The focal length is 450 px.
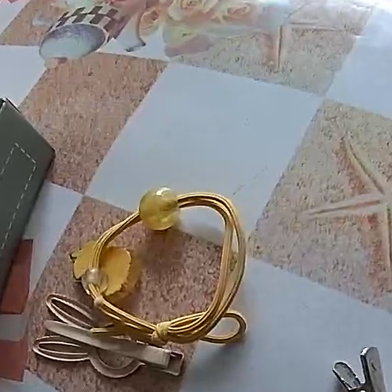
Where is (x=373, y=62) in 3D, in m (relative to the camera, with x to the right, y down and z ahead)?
(0.062, -0.053, 0.156)

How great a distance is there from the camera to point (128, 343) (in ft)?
0.418

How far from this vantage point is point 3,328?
15.2cm

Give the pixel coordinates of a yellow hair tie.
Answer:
(185, 253)

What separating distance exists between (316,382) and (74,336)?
78 millimetres

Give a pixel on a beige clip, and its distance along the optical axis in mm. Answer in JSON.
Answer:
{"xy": [112, 352], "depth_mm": 133}

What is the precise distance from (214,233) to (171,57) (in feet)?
0.277

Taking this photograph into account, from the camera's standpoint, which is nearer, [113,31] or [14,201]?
[14,201]

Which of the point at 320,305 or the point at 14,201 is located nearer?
the point at 320,305

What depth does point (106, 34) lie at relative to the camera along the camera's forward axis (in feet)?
0.677

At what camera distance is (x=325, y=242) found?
0.423 ft

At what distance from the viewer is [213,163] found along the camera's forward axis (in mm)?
153

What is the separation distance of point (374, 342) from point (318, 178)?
0.177 feet

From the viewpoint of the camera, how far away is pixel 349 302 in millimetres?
119

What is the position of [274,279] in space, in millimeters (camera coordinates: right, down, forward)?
(23, 24, 128)

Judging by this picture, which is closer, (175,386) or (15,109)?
(175,386)

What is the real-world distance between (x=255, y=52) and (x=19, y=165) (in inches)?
3.81

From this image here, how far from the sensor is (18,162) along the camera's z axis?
160 mm

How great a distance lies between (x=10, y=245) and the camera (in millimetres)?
160
